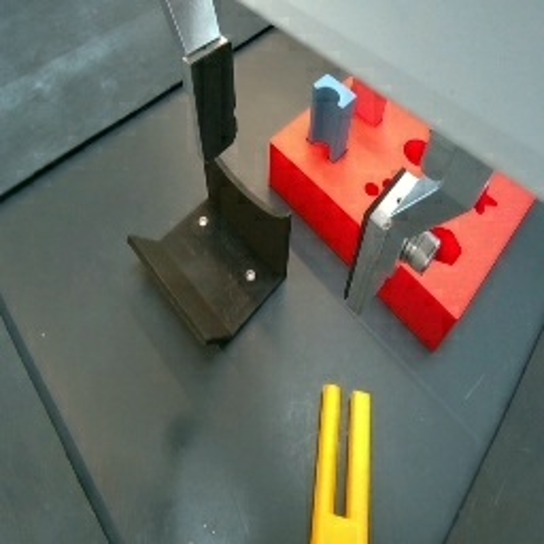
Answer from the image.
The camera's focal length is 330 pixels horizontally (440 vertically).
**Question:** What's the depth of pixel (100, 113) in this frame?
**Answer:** 433 mm

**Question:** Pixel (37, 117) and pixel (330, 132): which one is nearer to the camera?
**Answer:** pixel (330, 132)

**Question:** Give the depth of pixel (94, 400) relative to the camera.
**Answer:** 290 mm

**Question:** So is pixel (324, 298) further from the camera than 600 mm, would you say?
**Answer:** no

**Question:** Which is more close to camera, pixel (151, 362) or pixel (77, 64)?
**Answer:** pixel (151, 362)

